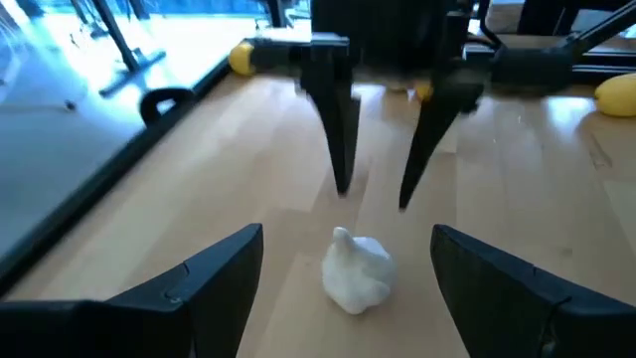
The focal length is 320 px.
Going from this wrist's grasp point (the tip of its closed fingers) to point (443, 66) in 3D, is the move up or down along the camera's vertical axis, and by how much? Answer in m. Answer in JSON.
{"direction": "up", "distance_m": 0.084}

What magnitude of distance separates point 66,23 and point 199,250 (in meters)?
4.204

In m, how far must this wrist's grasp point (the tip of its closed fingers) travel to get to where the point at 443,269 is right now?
0.031

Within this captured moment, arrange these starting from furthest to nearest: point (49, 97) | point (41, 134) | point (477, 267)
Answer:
point (49, 97), point (41, 134), point (477, 267)

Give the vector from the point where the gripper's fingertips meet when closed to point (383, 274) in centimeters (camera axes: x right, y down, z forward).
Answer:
(3.7, 5.1, 13.4)

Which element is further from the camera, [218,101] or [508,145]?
[218,101]

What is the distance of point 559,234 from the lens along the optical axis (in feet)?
0.942

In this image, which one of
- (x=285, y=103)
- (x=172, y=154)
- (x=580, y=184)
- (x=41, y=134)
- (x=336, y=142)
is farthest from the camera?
(x=41, y=134)

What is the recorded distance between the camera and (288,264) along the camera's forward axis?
0.290 metres

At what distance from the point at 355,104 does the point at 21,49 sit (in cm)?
434.0

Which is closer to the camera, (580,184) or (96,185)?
(580,184)

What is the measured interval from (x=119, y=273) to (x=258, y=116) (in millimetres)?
265

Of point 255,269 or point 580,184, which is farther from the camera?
point 580,184

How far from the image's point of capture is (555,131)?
1.275 ft

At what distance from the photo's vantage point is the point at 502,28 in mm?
696

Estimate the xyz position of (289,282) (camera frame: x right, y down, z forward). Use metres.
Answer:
(-0.027, 0.086, 0.276)

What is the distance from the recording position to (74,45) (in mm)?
3117

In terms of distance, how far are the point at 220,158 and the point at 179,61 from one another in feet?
8.859

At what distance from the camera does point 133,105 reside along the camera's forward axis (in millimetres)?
2215

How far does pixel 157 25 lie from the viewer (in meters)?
3.303

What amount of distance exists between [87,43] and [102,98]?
1.274 meters

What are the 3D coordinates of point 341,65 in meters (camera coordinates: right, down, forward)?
(0.013, -0.072, 0.198)

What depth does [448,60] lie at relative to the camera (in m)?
0.181

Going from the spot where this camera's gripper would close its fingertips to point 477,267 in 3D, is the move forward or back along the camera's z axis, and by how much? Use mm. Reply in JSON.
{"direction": "back", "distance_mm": 30}

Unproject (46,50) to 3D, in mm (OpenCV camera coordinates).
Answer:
(-2660, -1278, 3088)

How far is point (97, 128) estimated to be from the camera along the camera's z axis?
2040 millimetres

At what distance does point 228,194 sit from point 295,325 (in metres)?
0.168
